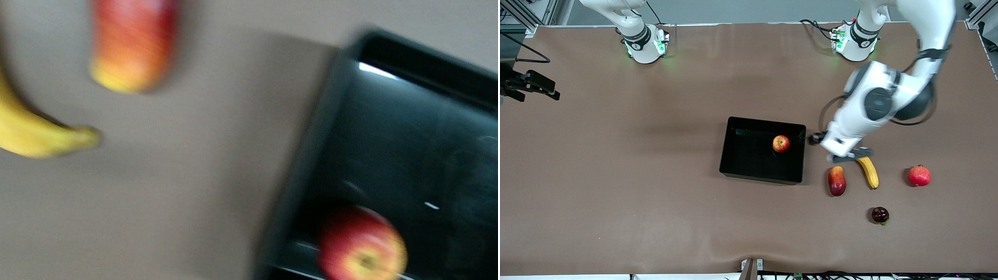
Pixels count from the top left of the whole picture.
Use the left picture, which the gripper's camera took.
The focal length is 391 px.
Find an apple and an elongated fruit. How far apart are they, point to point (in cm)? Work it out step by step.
Apple: pixel (361, 248), depth ≈ 32.6 cm
Elongated fruit: pixel (135, 24), depth ≈ 28.1 cm
Difference in the image plane ≈ 24.6 cm
Depth difference = 32.6 - 28.1 = 4.5 cm
Distance = √(difference in the image plane² + depth difference²) = √(24.6² + 4.5²) = 25.0 cm
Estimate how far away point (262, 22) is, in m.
0.332
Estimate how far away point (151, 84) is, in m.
0.347
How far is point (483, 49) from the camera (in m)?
0.339
